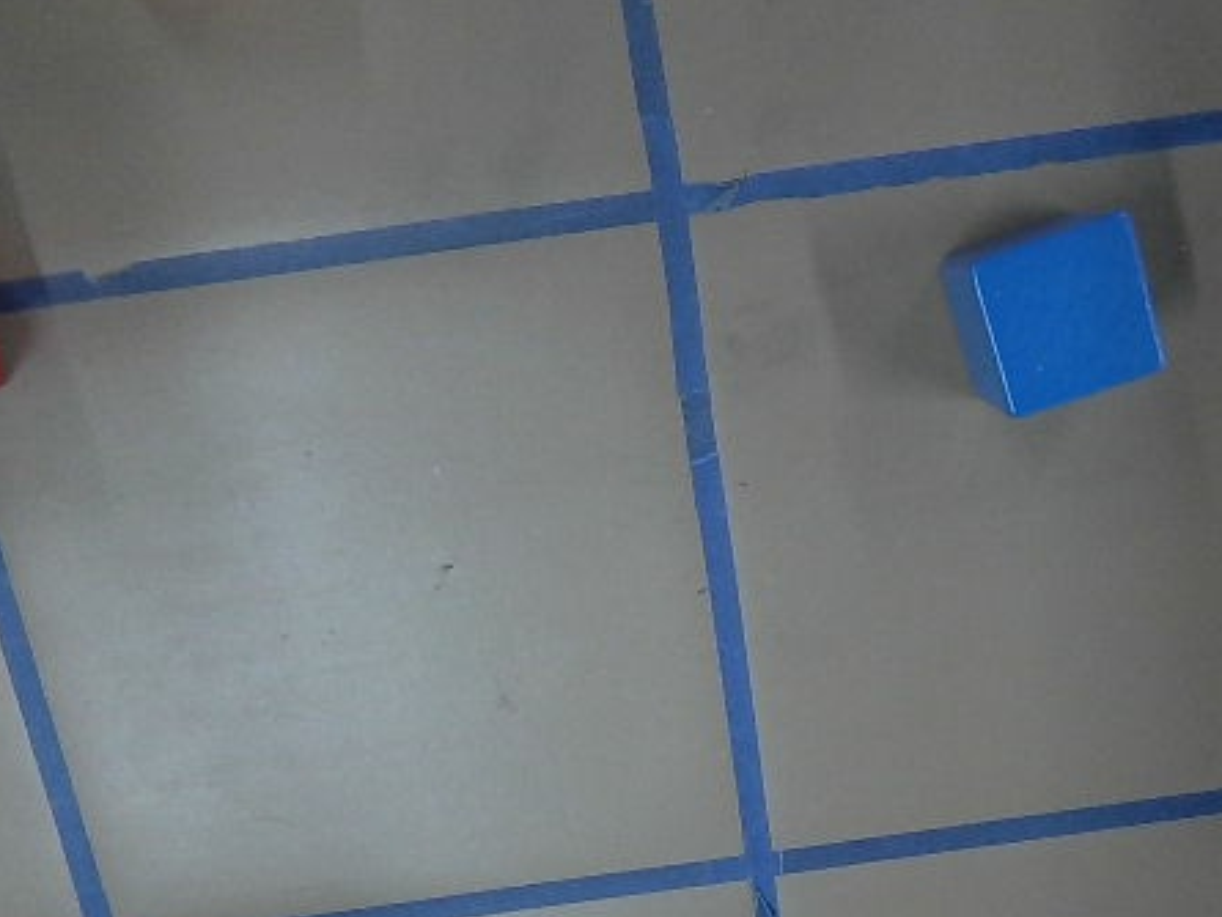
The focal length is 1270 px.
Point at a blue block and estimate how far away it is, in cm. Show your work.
Location: (1053, 308)
Edges: (963, 341), (1146, 290)
Size in pixels = √((1146 − 963)² + (341 − 290)²) = 190 px
Actual size ≈ 5.7 cm
Distance from the camera = focal length × actual size ÷ size in pixels = 1270 × 5.7 ÷ 190 = 38.1 cm
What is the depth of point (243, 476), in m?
0.43
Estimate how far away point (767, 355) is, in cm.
42.7
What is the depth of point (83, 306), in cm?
41.4
